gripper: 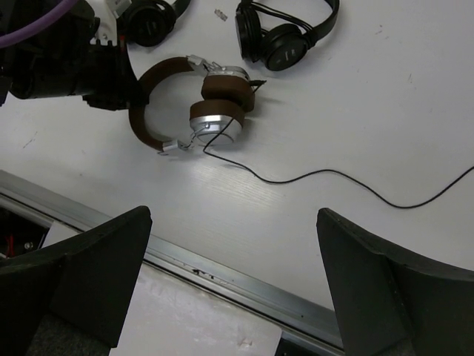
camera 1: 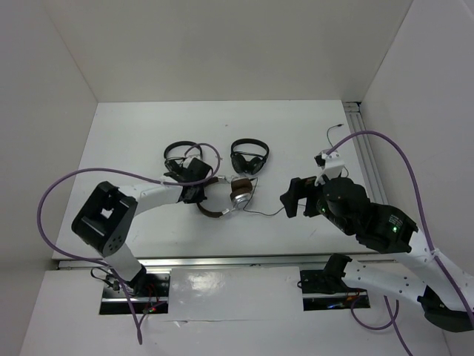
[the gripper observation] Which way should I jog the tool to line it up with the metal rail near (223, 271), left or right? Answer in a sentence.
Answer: For alignment with the metal rail near (223, 271), the direction of travel is left.
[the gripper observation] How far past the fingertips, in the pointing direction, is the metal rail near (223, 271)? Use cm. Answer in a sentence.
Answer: The forward distance from the fingertips along the approach axis to the metal rail near (223, 271) is 8.3 centimeters.
